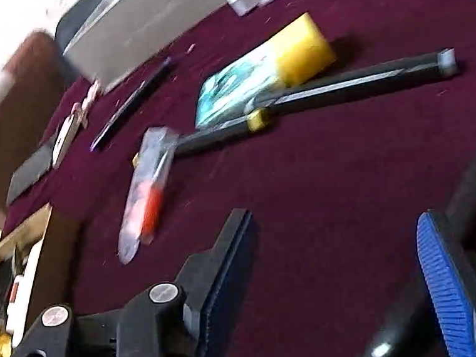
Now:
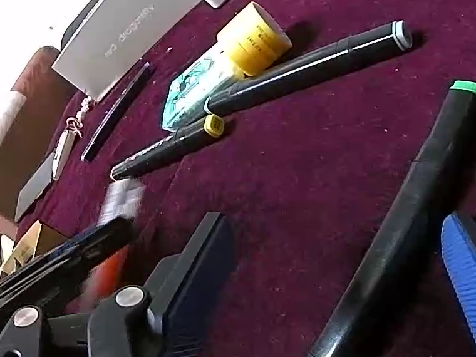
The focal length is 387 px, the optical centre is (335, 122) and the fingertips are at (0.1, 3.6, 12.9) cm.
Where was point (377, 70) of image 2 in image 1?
[423, 91]
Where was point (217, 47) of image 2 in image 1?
[258, 52]
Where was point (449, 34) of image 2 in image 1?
out of view
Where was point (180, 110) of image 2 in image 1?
[218, 109]
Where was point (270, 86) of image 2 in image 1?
[321, 96]
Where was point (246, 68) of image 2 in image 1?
[293, 76]
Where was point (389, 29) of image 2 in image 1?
[439, 56]
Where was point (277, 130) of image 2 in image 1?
[323, 137]
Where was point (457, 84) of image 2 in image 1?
out of view
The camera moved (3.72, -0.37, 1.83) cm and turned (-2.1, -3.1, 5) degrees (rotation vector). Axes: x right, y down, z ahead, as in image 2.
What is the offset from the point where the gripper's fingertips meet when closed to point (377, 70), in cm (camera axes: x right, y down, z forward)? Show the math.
Same point in image 1: (423, 91)
Lens distortion: small
Corrected for the turn = (423, 91) rotated by (2.1, 3.1, -5) degrees = (442, 68)
Disparity in x = 442 - 377 = 65 px
Pixels from centre = 442 - 335 = 107 px
Depth = (focal length × move right - pixels from centre × move ahead) / disparity = (387 × 3.72 - 107 × 1.83) / 65 = (1439.64 - 195.81) / 65 = 1243.83 / 65 = 19.1 cm
Right of the camera = (x - centre x) × depth / focal length = (377 - 335) × 19.1 / 387 = 2.1 cm
Down from the camera = (y - centre y) × depth / focal length = (70 - 122) × 19.1 / 387 = -2.6 cm
Offset = (right, down, depth) - fingertips = (2.1, -2.6, 19.1) - (0.1, 3.6, 12.9) = (2.0, -6.2, 6.2) cm
Between the fingers? no
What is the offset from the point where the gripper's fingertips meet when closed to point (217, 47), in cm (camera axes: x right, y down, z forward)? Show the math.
Same point in image 1: (258, 52)
Lens distortion: small
Corrected for the turn = (258, 52) rotated by (2.1, 3.1, -5) degrees = (273, 44)
Disparity in x = 273 - 217 = 56 px
Pixels from centre = 273 - 335 = -62 px
Depth = (focal length × move right - pixels from centre × move ahead) / disparity = (387 × 3.72 - (-62) × 1.83) / 56 = (1439.64 - (-113.46)) / 56 = 1553.1 / 56 = 27.7 cm
Right of the camera ≈ -8.9 cm
Down from the camera ≈ -5.6 cm
Offset = (right, down, depth) - fingertips = (-8.9, -5.6, 27.7) - (0.1, 3.6, 12.9) = (-9.0, -9.2, 14.8) cm
Between the fingers? no
